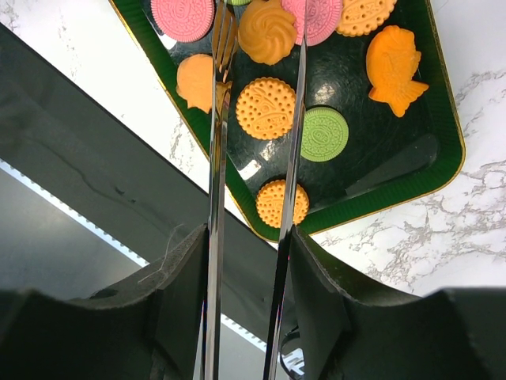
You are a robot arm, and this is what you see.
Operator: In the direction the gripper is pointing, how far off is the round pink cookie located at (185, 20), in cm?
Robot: 15.3 centimetres.
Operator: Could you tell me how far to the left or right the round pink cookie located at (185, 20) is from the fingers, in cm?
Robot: Left: 4.4 centimetres.
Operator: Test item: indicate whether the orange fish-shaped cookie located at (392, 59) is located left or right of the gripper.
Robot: Right.
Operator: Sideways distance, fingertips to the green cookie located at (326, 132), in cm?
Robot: Right: 6.2 centimetres.
